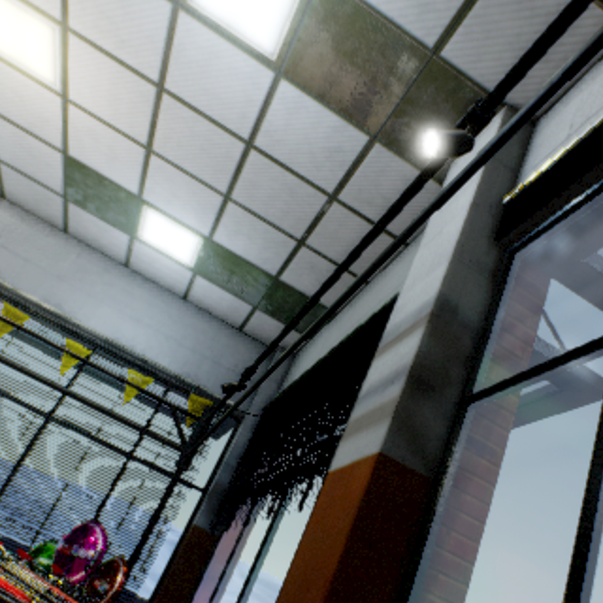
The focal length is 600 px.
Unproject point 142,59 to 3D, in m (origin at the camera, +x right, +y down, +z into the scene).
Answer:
(-1.33, -2.00, 5.52)

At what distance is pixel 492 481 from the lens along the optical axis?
10.3 ft

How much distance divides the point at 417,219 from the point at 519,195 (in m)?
1.28

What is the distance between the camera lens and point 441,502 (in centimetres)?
293

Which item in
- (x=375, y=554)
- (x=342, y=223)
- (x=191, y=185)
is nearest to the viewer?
(x=375, y=554)

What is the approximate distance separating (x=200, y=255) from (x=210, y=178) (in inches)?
57.6

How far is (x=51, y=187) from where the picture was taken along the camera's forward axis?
778cm

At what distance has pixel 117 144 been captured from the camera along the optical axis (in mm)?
6574

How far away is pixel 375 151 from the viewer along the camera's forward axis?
5233mm

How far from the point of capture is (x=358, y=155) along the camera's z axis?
5.34 meters

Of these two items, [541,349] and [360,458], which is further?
[541,349]

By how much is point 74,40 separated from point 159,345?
3.94m

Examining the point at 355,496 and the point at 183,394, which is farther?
the point at 183,394

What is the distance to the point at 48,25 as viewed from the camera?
5.66 m

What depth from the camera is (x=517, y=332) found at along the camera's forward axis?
3.61 meters

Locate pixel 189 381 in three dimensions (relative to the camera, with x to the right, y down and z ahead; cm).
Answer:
(-150, 113, 815)

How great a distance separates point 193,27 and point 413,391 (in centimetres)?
347

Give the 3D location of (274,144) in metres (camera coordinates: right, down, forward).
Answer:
(-0.23, -1.36, 5.65)

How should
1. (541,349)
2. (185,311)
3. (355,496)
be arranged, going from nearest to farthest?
(355,496)
(541,349)
(185,311)

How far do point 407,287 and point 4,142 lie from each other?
5.49m

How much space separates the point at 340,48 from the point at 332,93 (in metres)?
0.39

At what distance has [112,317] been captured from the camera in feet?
27.3

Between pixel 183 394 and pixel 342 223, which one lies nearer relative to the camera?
pixel 342 223
